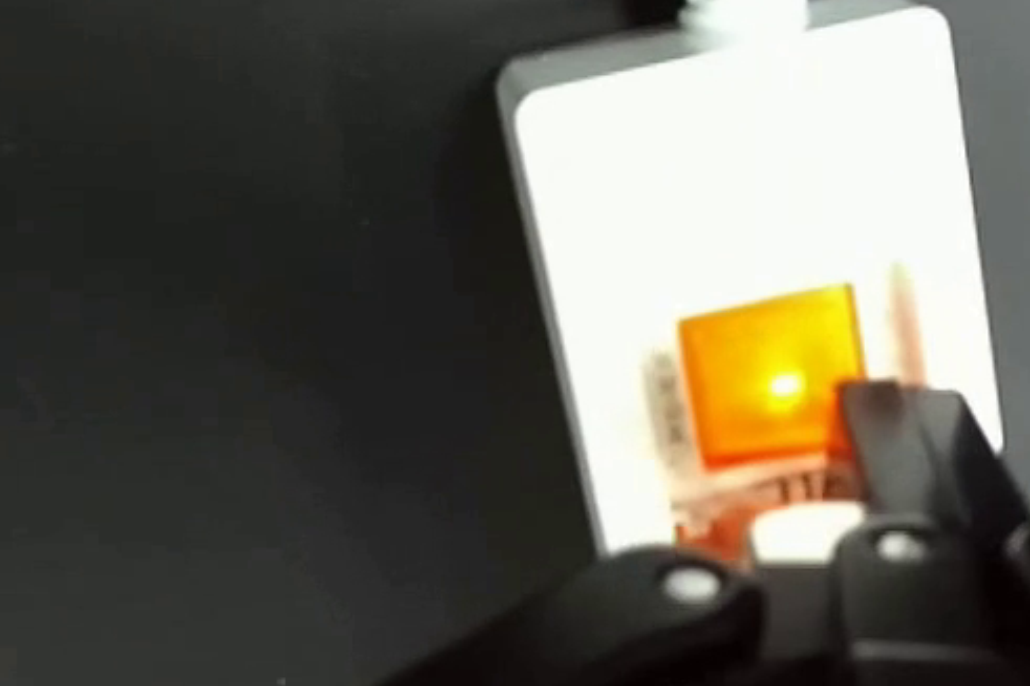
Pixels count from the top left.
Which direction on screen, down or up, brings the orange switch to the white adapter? up
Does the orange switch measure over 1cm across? yes
